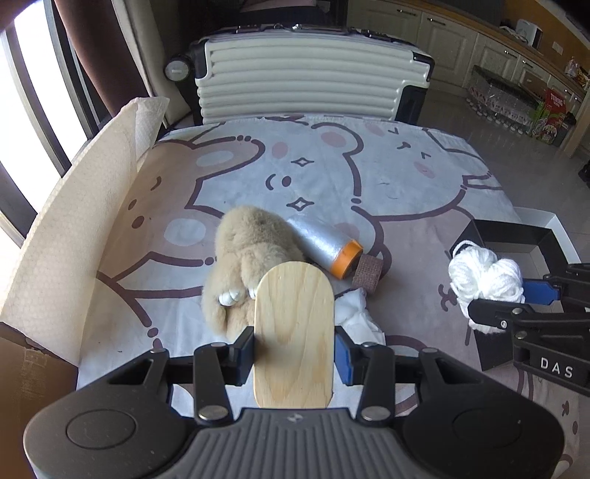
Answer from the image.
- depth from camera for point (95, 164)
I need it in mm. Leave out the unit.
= 282
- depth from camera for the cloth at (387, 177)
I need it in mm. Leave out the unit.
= 422
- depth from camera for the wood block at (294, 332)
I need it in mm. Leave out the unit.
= 140
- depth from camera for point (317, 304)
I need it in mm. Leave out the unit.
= 142
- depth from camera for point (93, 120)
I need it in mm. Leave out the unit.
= 404
